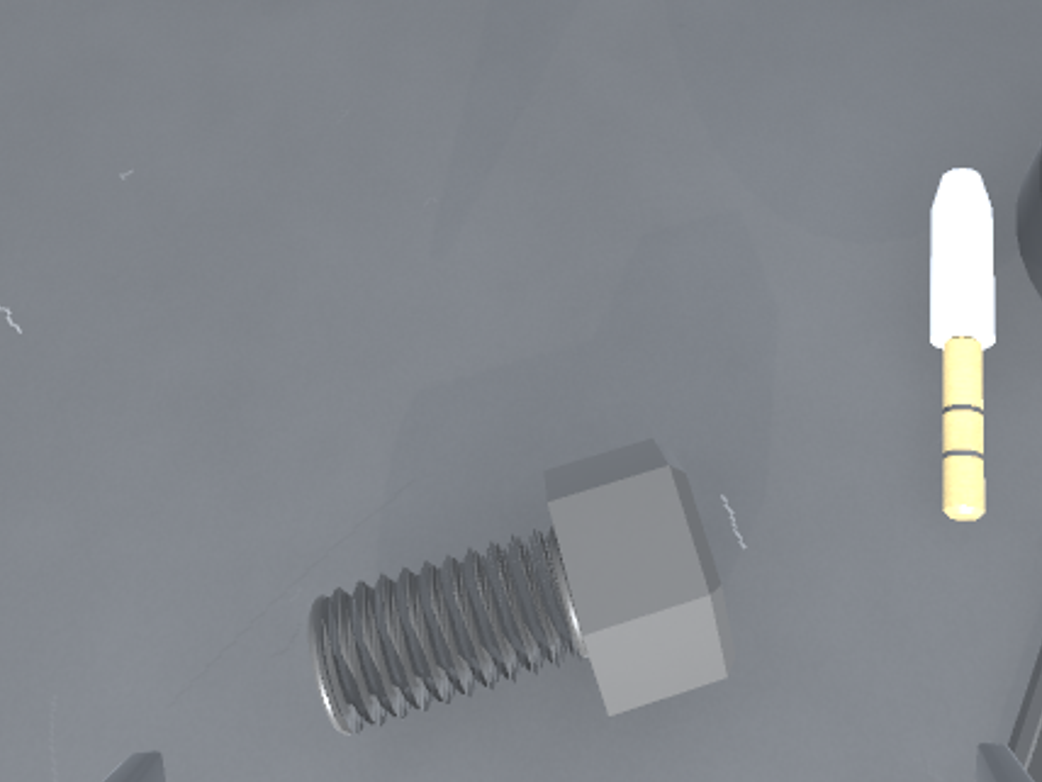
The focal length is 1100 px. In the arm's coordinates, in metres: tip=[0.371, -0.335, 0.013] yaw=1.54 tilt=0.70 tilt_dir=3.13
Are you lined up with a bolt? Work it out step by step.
Bolt: at (527, 605)
Going straight down, the gripper lands at: (602, 775)
Gap right in the image ≈ -0.009 m
Gap up in the image ≈ 0.021 m
Image right, in the arm's axes = (cos(yaw), sin(yaw)) = (cos(1.54), sin(1.54)) = (0.031, 1.000)
Image up, in the arm's axes = (-sin(yaw), cos(yaw)) = (-1.000, 0.031)
Move = gap right × image right + gap up × image up = -0.009 × (0.031, 1.000) + 0.021 × (-1.000, 0.031) = (-0.021, -0.008) m
Target = tip + move = (0.371, -0.335) + (-0.021, -0.008) = (0.350, -0.343) m
Distance to move = √((-0.021)² + (-0.008)²) = 0.022 m
Lined up (within 0.02 m)? 0.022 ≥ 0.02, so no
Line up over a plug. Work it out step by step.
Plug: at (962, 330)
Going straight down, the gripper lands at: (602, 775)
Gap right in the image ≈ 0.059 m
Gap up in the image ≈ 0.066 m
Image right, in the arm's axes = (cos(yaw), sin(yaw)) = (cos(1.54), sin(1.54)) = (0.031, 1.000)
Image up, in the arm's axes = (-sin(yaw), cos(yaw)) = (-1.000, 0.031)
Move = gap right × image right + gap up × image up = 0.059 × (0.031, 1.000) + 0.066 × (-1.000, 0.031) = (-0.064, 0.061) m
Target = tip + move = (0.371, -0.335) + (-0.064, 0.061) = (0.307, -0.274) m
Distance to move = √((-0.064)² + 0.061²) = 0.088 m
Lined up before the move (within 0.02 m)? 0.088 ≥ 0.02, so no
